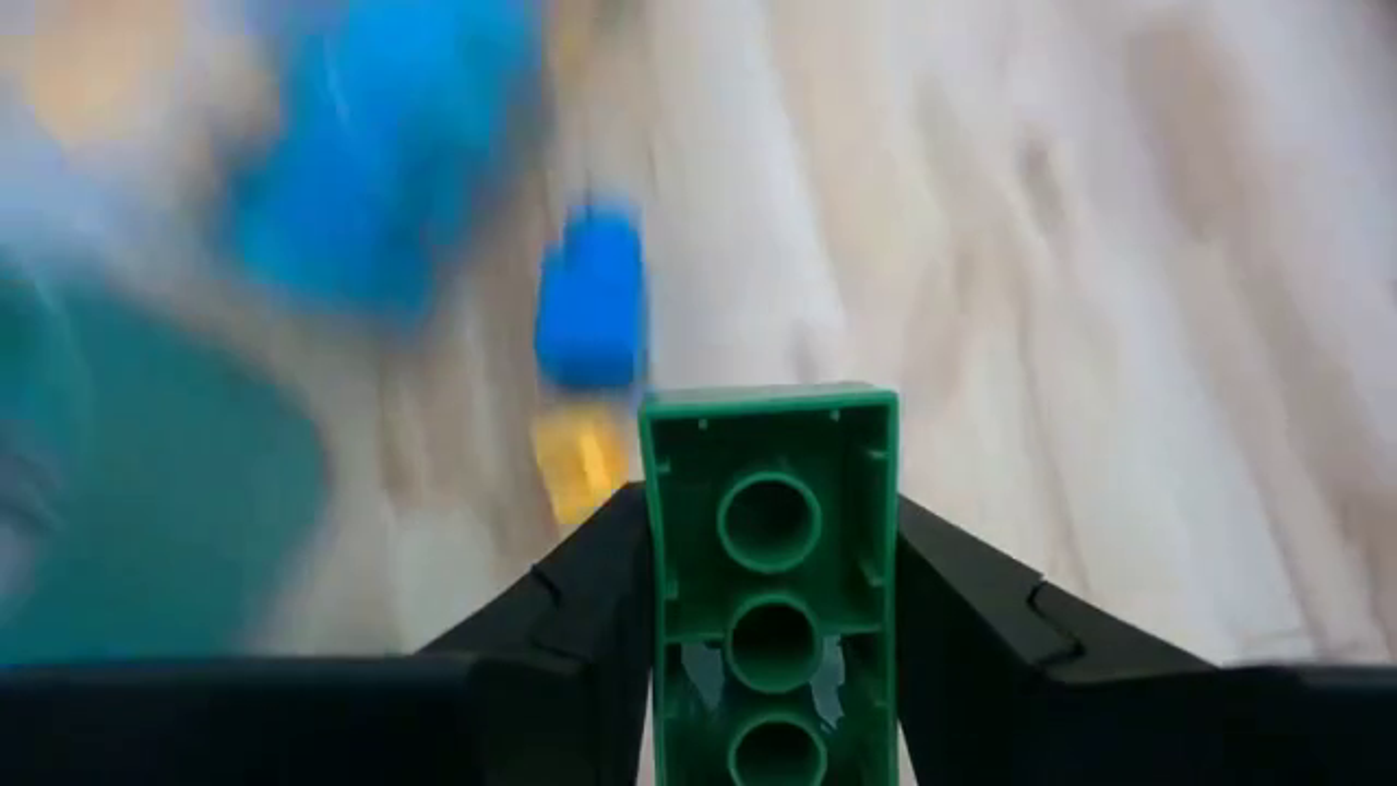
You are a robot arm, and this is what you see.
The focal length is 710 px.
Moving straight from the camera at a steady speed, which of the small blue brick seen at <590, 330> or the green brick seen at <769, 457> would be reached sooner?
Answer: the green brick
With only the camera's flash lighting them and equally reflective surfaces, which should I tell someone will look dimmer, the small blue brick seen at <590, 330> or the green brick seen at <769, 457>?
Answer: the small blue brick
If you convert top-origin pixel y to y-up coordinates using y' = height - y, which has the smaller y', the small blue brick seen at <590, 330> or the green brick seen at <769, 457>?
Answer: the green brick
